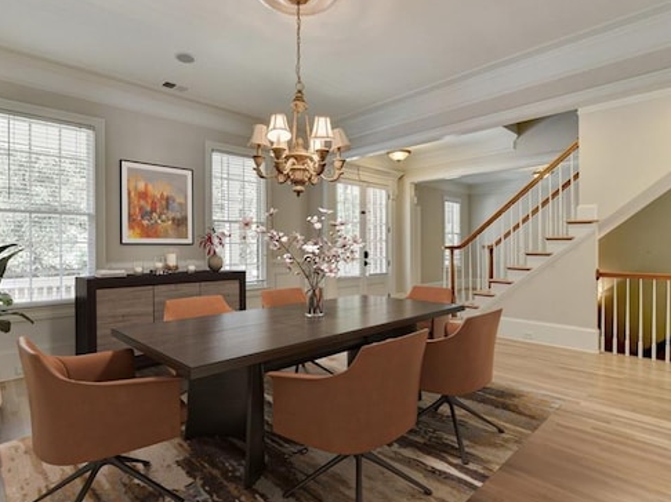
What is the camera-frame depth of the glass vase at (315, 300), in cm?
265.0
